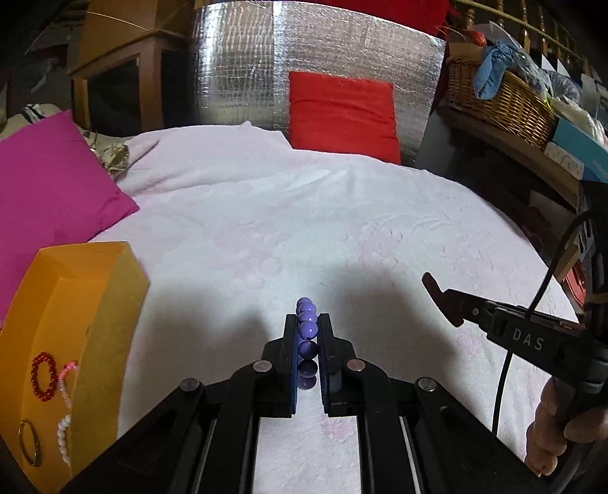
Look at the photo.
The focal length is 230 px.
Assess if the point at (176, 413) is at a larger distance from the camera than the orange box located at (114, 289). Answer yes or no.
=> No
dist the point at (428, 206) to the orange box located at (114, 289) in cm?
=> Roughly 53.2 centimeters
The point at (404, 409) and the red cushion located at (342, 114): which of them is farther from the lens?
=> The red cushion located at (342, 114)
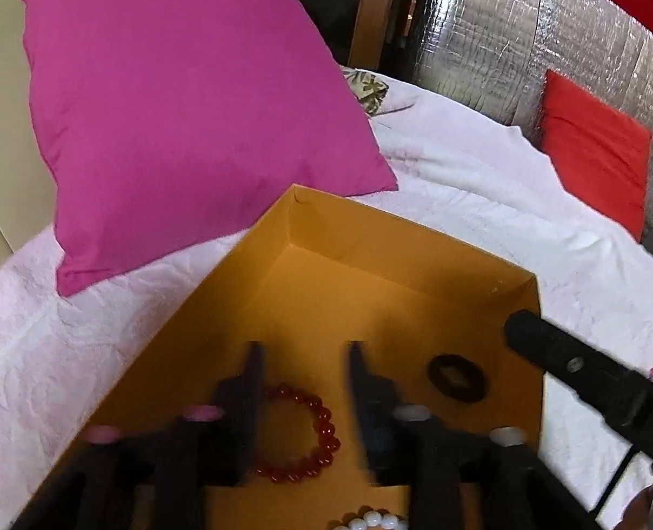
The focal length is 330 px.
Assess if the silver foil panel located at (519, 35) is at a larger distance from the camera than the point at (181, 41). Answer yes or no.
=> Yes
dist the silver foil panel located at (519, 35) to the magenta cushion located at (183, 112) in cm?
=> Roughly 93.5 centimeters
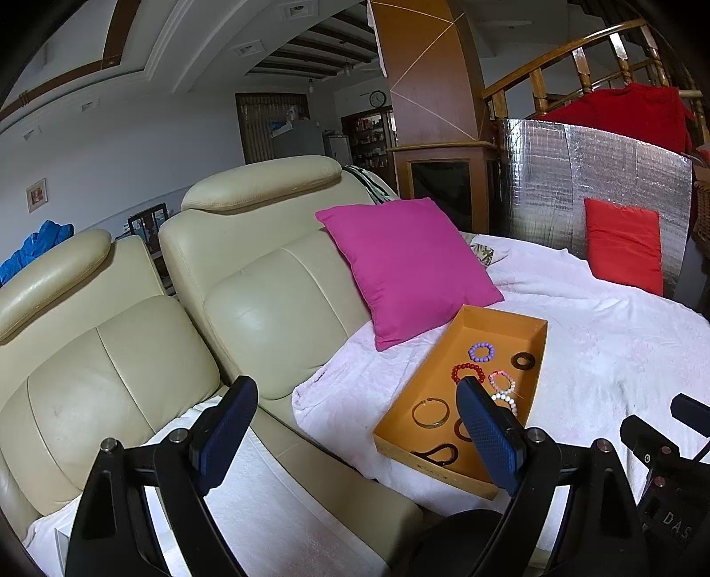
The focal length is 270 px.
Assess if the cream leather sofa located at (266, 302) is at a larger distance from the camera than the point at (364, 113). Answer yes or no.
=> No
dist the point at (262, 494) to the cream leather sofa located at (266, 302) in cm?
=> Roughly 37.7 centimeters
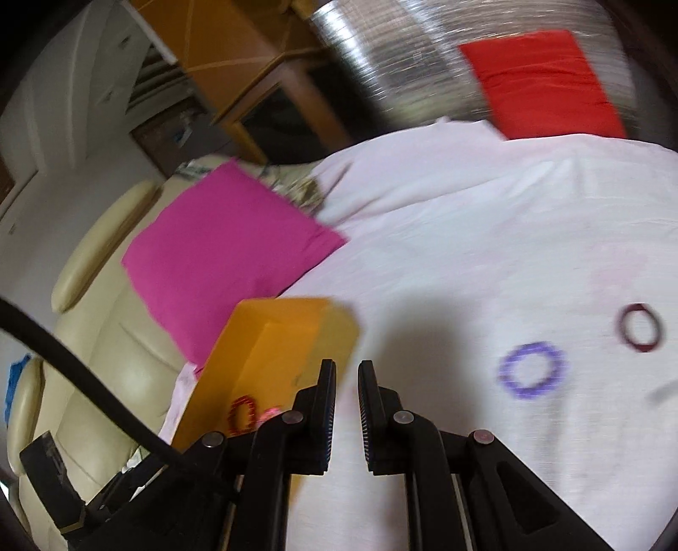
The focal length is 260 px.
Assess if the point at (459, 267) is at a larger distance from the camera than the point at (155, 299). Answer yes or no.
=> No
dist the point at (386, 404) to the point at (459, 267) in cm?
=> Roughly 23.7 centimeters
